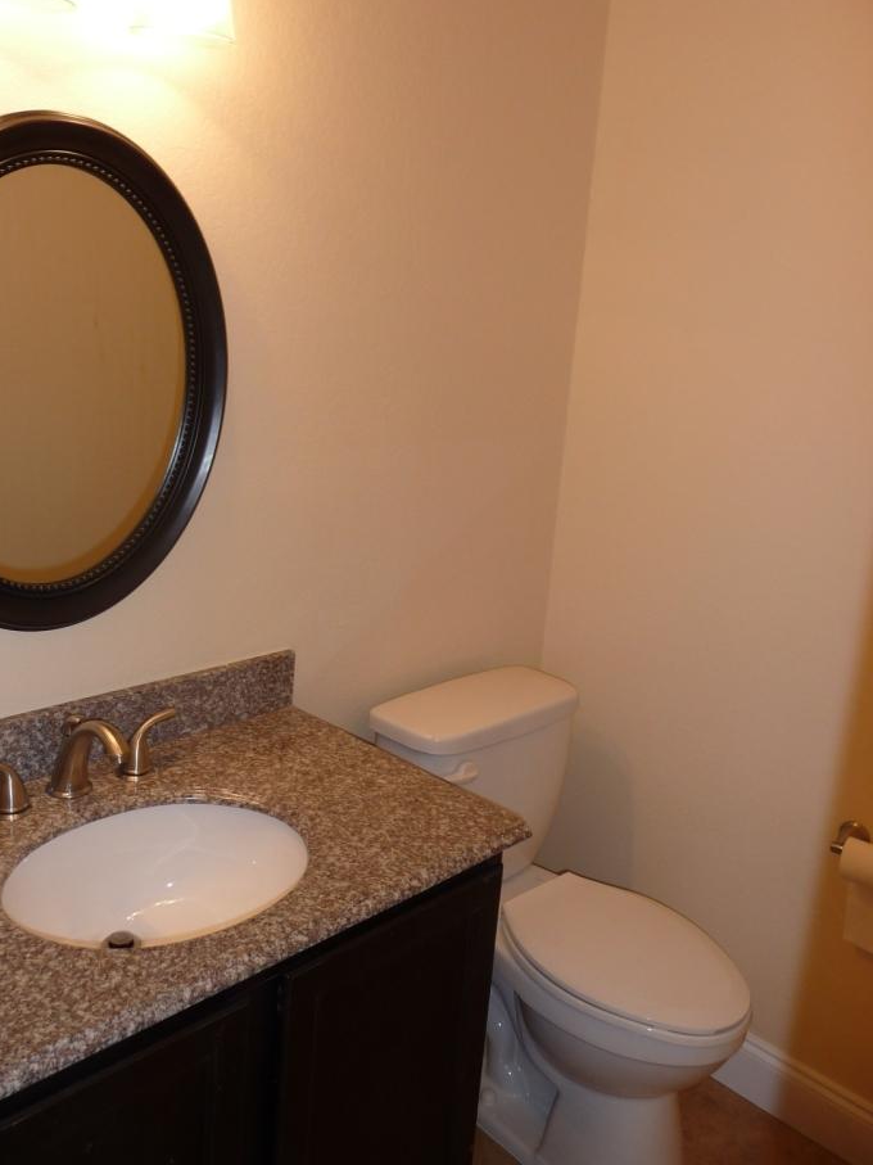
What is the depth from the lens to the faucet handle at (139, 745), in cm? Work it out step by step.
Edges: (162, 710), (127, 781)
True size across the line of sight ≈ 12.2 cm
Apparent size = √((162 − 127)² + (781 − 710)²) = 79 px
Focal length ≈ 1060 px
Distance from the camera = focal length × true size ÷ apparent size = 1060 × 12.2 ÷ 79 = 163.7 cm
